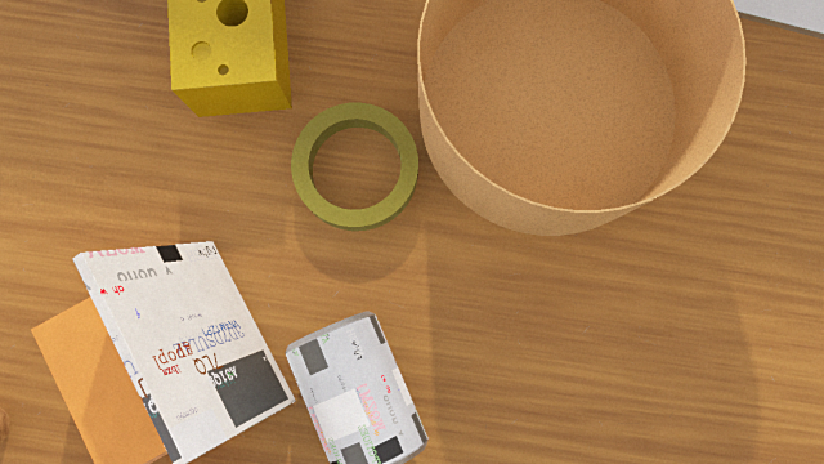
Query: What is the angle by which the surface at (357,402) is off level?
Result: 4°
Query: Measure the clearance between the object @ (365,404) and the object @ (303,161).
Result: 0.069 metres
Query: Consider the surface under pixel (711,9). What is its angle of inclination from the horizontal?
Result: 89°
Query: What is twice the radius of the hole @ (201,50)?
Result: 0.016 metres
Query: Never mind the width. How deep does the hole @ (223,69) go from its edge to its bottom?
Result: 0.006 metres
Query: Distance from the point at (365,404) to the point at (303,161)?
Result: 0.202 metres
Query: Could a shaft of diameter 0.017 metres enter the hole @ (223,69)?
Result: No
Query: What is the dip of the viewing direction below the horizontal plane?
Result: 82°
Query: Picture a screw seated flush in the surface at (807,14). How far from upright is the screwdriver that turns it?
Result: 0°
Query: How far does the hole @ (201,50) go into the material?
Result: 0.003 metres
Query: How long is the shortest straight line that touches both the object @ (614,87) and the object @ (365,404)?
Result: 0.116 metres
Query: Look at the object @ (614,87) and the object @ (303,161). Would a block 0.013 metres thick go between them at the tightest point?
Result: No
